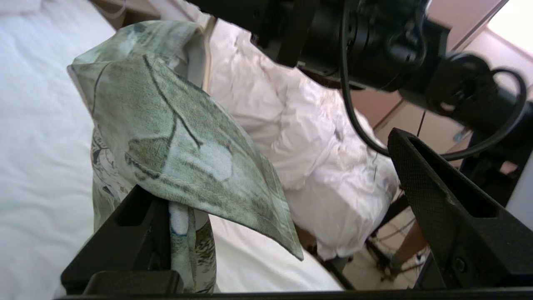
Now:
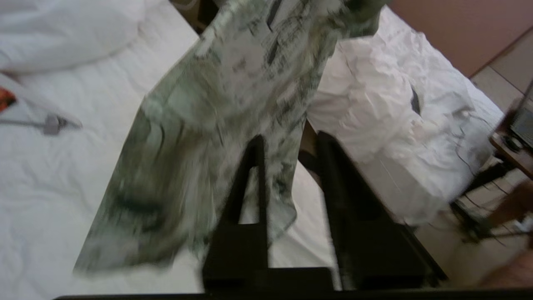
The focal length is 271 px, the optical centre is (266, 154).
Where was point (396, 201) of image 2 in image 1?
[328, 229]
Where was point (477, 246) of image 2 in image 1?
[392, 283]
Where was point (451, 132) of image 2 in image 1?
[367, 163]
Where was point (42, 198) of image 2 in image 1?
out of view
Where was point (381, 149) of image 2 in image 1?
[312, 174]
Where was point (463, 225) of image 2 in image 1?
[378, 264]
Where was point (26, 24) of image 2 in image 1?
out of view
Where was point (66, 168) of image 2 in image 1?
out of view
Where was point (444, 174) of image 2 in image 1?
[369, 198]
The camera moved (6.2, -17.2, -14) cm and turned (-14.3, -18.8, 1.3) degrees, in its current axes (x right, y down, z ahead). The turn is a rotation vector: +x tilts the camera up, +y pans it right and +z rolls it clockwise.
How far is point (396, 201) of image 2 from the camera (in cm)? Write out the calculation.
Match in image 1: (328, 229)
Lens distortion: small
Corrected for the turn = (328, 229) rotated by (14.3, 18.8, -1.3) degrees = (430, 162)
Disparity in y = 162 − 201 = -39 px
Pixels from centre = 162 − 154 = 8 px
Depth = (focal length × move down − pixels from centre × move ahead) / disparity = (271 × (-17.2) − 8 × (-14)) / (-39) = (-4661.2 − (-112)) / (-39) = -4549.2 / (-39) = 116.6 cm
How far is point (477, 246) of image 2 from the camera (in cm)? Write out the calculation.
Match in image 1: (392, 283)
Lens distortion: small
Corrected for the turn = (392, 283) rotated by (14.3, 18.8, -1.3) degrees = (508, 223)
Disparity in x = 508 − 477 = 31 px
Pixels from centre = 508 − 266 = 242 px
Depth = (focal length × move right − pixels from centre × move ahead) / disparity = (271 × 6.2 − 242 × (-14)) / 31 = (1680.2 − (-3388)) / 31 = 5068.2 / 31 = 163.5 cm
